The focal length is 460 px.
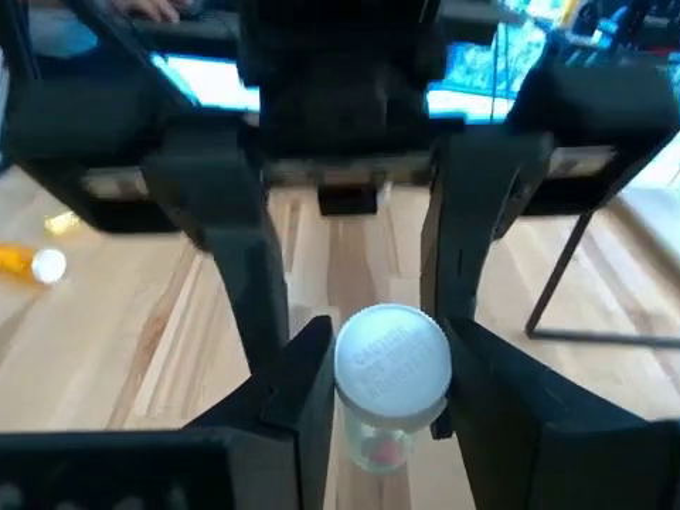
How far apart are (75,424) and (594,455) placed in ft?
1.014

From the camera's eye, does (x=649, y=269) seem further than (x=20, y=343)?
Yes

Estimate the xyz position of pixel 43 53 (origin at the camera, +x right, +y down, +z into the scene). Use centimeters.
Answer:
(-33.3, -22.6, 51.7)

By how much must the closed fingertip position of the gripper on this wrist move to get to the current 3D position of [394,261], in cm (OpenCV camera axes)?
(4.1, -1.3, 33.9)

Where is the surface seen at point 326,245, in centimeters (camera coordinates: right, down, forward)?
(-1.3, -0.9, 45.4)

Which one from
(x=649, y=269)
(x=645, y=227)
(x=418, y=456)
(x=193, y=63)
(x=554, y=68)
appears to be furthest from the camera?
(x=193, y=63)

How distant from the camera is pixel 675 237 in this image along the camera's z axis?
24.7 centimetres

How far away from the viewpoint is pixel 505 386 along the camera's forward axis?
7.0 cm

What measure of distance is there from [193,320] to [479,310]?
0.241 meters

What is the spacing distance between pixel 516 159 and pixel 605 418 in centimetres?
10.4

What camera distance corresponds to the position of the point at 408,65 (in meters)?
0.146

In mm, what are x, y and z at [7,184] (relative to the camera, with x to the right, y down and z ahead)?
(-344, -73, 478)

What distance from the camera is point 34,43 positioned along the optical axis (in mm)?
492

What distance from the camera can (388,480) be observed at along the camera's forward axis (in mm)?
274

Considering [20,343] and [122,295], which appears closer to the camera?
[20,343]

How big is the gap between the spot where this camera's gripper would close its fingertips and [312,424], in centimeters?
4.1

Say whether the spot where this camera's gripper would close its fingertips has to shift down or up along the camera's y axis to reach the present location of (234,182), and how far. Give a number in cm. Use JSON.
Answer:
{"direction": "up", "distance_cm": 3.9}

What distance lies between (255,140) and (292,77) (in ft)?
0.084

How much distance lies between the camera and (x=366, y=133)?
14.5 cm

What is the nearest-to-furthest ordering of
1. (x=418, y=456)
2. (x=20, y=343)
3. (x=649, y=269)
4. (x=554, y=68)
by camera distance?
(x=554, y=68) → (x=418, y=456) → (x=20, y=343) → (x=649, y=269)

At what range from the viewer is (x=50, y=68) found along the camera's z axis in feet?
1.716

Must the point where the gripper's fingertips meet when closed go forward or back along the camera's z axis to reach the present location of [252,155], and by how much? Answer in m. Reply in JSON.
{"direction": "forward", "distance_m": 0.025}

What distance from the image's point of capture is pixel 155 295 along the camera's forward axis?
1.231 ft

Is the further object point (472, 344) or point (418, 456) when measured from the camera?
point (418, 456)

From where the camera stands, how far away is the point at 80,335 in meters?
0.334

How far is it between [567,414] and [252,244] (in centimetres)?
10.7

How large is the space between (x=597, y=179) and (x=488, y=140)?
3.9 centimetres
